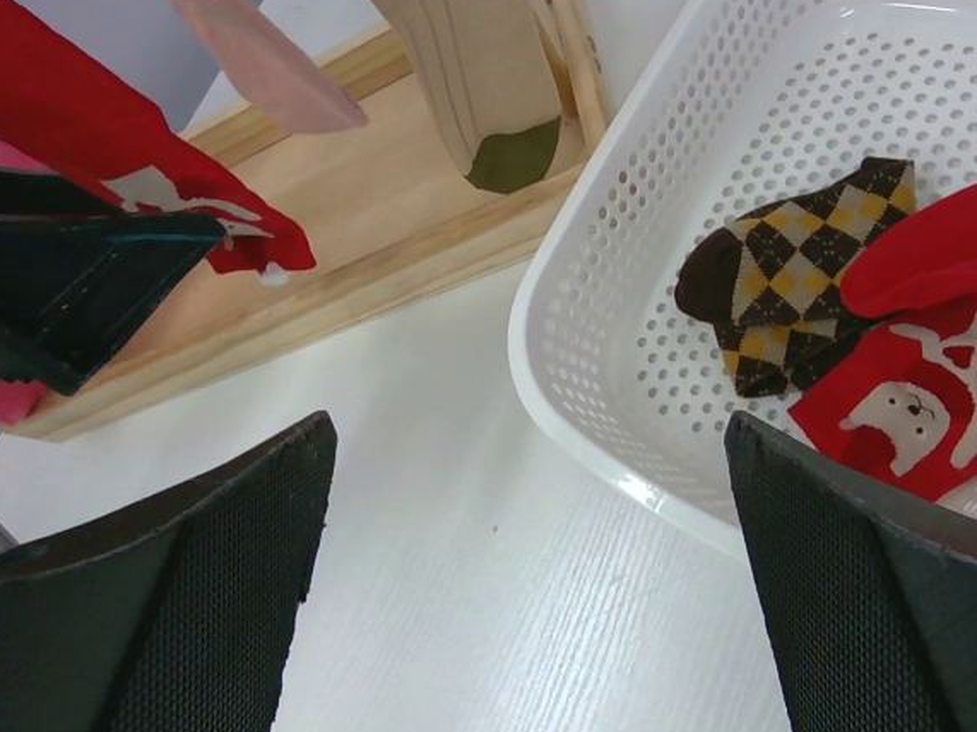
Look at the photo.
Align with the brown-and-cream checkered sock at pixel (796, 265): left or right? -> Looks like right.
Is the red sock at pixel (935, 368) sitting left or right of the fingertips? -> Right, that's it.
How far to go forward till I'm level with the red sock at pixel (935, 368)? Measure in inches. A rough figure will do. -> Approximately 4 inches.
With 4 inches more along my pointing direction, would I still be short of the brown-and-cream checkered sock at pixel (796, 265)? (Y/N) -> Y
